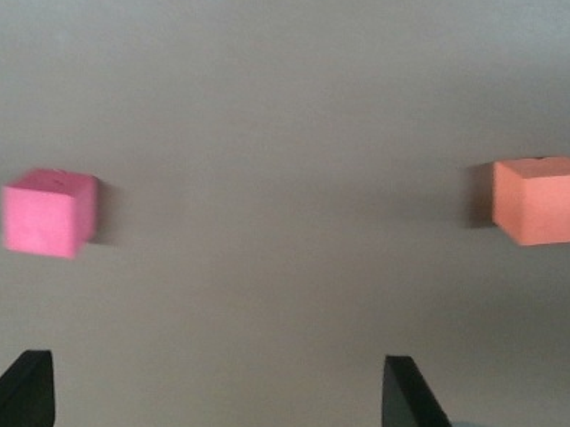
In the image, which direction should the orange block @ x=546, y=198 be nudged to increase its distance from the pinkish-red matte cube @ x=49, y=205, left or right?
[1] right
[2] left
1
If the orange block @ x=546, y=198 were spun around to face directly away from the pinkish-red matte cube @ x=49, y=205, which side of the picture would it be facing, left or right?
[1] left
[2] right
2
